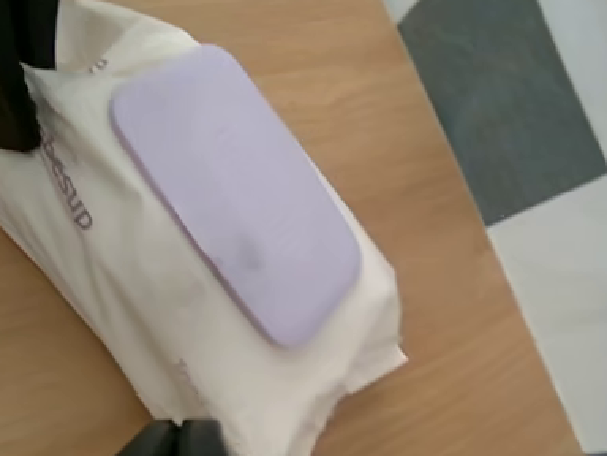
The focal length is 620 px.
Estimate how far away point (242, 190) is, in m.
0.22
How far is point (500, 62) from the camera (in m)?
0.37
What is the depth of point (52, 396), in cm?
25.8
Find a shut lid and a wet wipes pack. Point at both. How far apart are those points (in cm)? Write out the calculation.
Shut lid: pixel (237, 190), depth ≈ 22.3 cm
Wet wipes pack: pixel (87, 268), depth ≈ 22.4 cm
Difference across the image ≈ 6.2 cm
Depth difference = 22.4 - 22.3 = 0.1 cm
Straight-line distance = √(difference across the image² + depth difference²) = √(6.2² + 0.1²) = 6.2 cm
